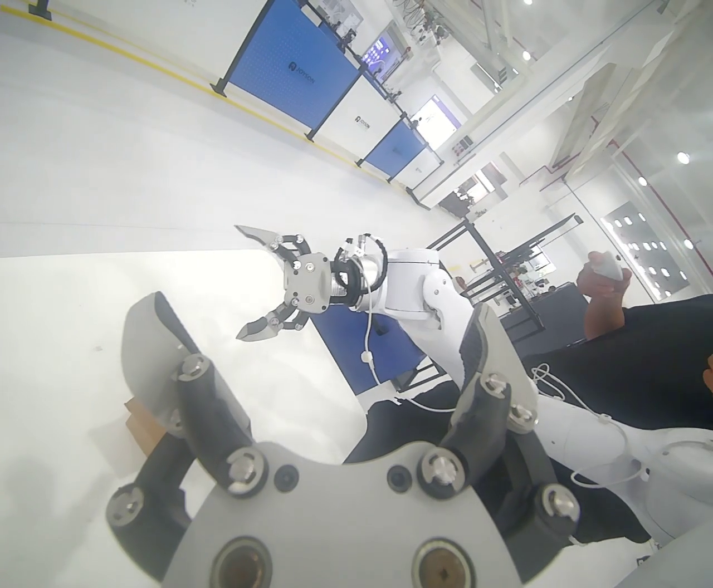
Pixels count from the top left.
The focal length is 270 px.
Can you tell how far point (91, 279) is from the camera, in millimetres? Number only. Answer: 439
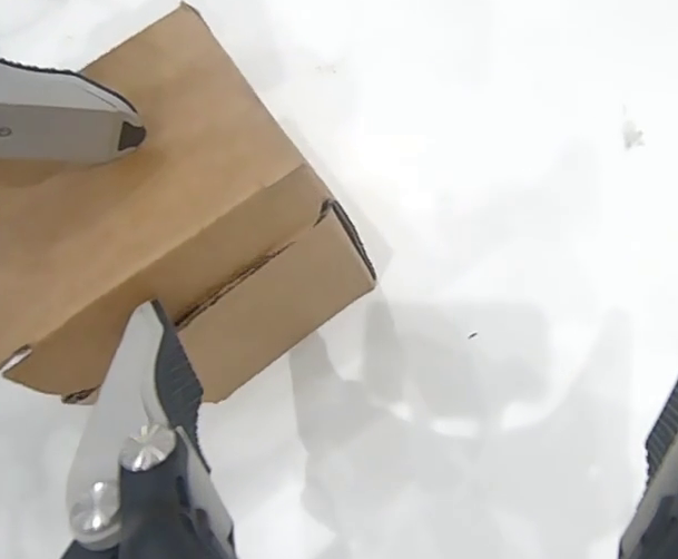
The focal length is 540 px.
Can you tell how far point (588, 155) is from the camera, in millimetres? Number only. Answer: 202
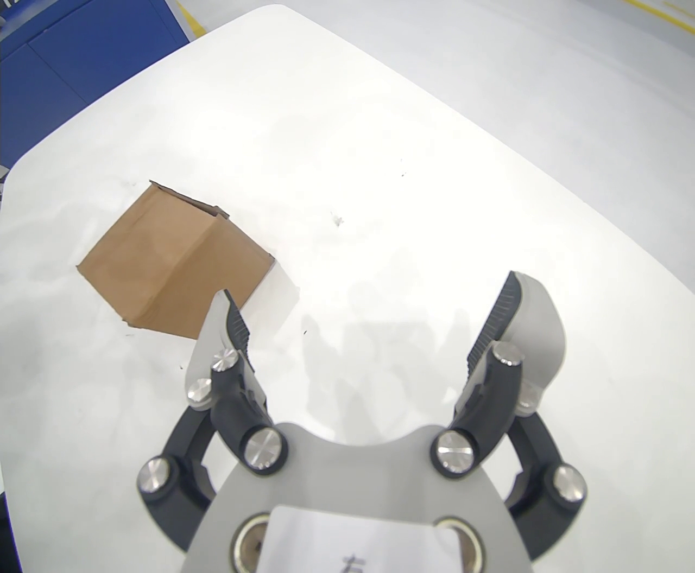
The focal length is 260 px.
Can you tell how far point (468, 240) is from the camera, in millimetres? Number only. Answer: 221
